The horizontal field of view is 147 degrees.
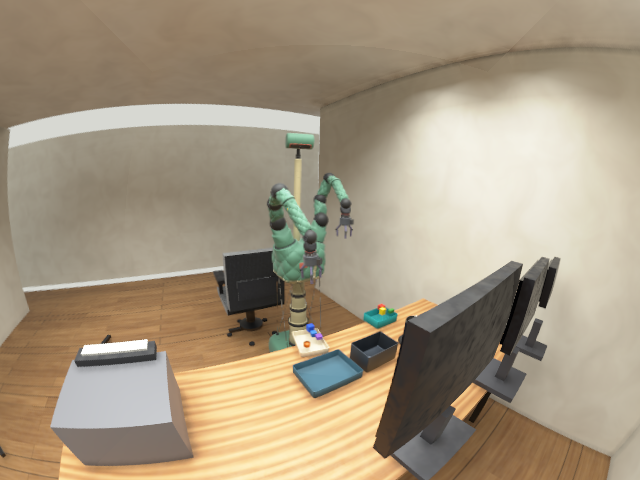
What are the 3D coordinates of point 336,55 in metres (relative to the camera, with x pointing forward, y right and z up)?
(1.673, 0.137, 1.536)

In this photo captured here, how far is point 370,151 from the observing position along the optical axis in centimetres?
250.6

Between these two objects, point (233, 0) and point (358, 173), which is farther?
point (358, 173)

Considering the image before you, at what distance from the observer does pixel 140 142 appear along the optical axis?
3307 mm

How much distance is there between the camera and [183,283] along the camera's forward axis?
3.649 meters

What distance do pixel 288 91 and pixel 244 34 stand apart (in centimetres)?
130.5

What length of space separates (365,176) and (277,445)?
2509 mm

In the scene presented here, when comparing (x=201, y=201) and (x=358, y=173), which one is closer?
(x=358, y=173)

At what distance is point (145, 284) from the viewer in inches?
135.05

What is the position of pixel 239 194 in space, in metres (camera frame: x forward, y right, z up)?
(4.513, -1.532, 0.866)

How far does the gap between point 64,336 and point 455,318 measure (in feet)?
11.983

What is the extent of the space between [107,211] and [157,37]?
3.476m

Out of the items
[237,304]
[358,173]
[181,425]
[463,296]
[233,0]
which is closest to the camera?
[463,296]

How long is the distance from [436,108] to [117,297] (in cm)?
466.5

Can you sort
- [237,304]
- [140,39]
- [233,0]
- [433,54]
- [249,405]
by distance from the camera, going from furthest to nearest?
1. [237,304]
2. [433,54]
3. [140,39]
4. [233,0]
5. [249,405]

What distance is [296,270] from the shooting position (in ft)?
5.746

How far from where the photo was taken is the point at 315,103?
301.6cm

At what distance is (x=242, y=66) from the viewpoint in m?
1.822

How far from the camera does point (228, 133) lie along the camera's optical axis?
4132mm

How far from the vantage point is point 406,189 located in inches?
85.28

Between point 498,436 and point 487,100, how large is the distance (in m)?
2.454

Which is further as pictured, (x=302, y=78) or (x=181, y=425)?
(x=302, y=78)

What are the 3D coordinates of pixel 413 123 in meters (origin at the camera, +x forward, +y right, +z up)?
(1.977, 0.847, 1.056)
